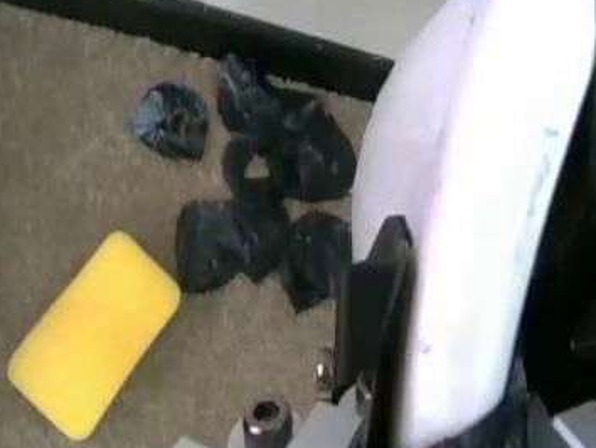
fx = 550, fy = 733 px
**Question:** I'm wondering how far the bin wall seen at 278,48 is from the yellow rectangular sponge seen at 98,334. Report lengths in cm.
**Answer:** About 24.5 centimetres.

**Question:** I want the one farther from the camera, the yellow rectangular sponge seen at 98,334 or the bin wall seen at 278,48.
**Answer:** The bin wall.

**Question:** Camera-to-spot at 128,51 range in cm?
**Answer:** About 51.0 centimetres.

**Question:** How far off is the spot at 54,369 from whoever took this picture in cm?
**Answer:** About 40.8 centimetres.

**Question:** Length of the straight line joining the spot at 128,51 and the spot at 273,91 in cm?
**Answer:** About 13.1 centimetres.

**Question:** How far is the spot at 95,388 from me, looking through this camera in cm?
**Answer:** About 41.4 centimetres.

